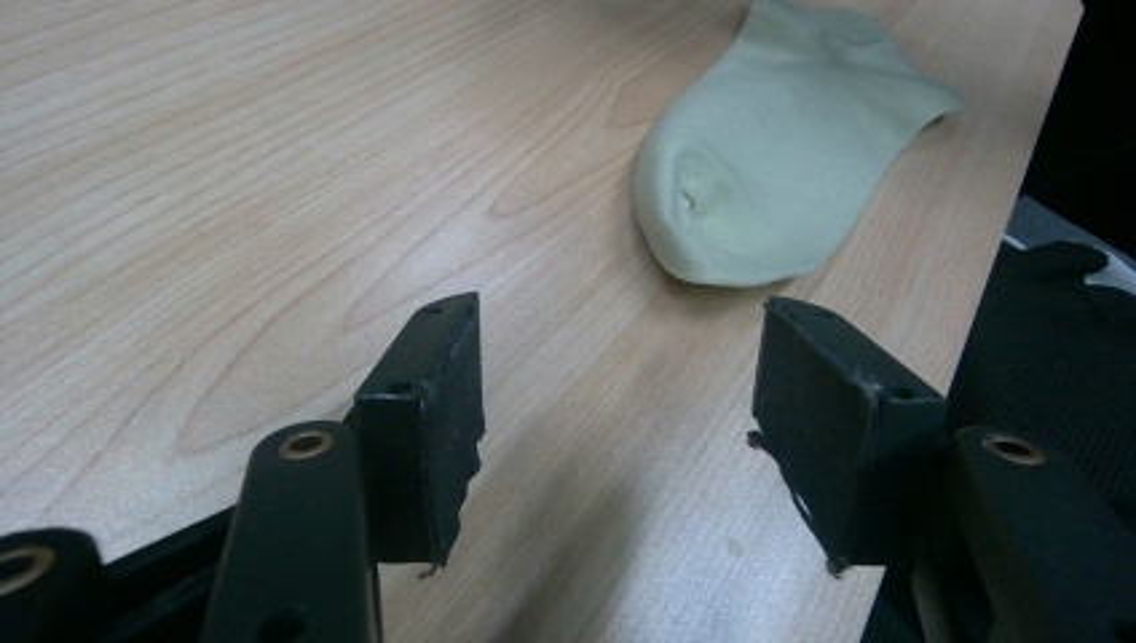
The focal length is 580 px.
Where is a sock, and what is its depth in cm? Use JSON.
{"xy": [770, 148], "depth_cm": 19.7}
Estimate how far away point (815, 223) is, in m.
0.183
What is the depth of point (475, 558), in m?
0.111
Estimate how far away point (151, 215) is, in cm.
13.4
